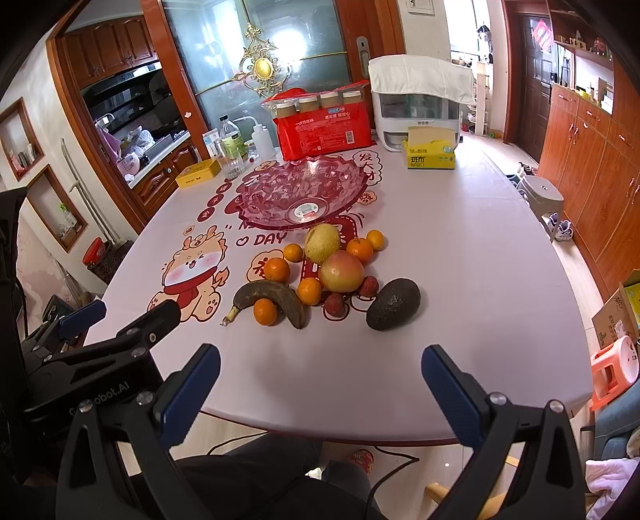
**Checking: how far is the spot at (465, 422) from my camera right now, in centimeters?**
6.5

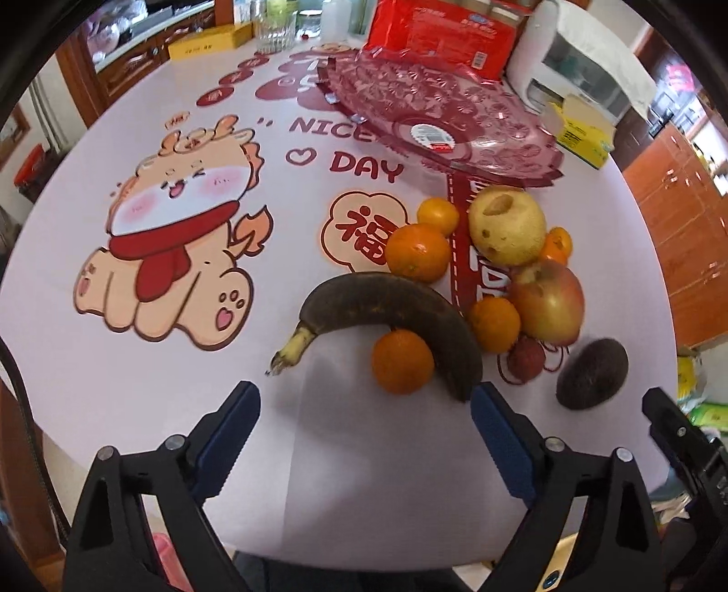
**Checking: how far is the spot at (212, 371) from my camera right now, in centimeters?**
17.2

